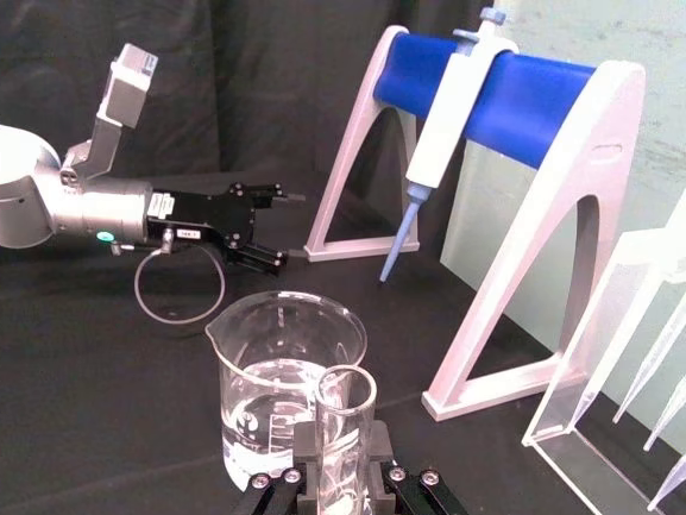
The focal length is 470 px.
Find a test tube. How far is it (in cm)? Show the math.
Pixel: (338, 446)
Endpoints: (316, 448), (369, 448)
Size in pixels = 369 − 316 = 53 px
Physical size ≈ 1.6 cm
Depth = focal length × physical size ÷ size in pixels = 470 × 1.6 ÷ 53 = 14.2 cm
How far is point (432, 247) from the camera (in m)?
1.016
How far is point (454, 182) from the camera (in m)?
0.942
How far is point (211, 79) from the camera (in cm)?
76.5
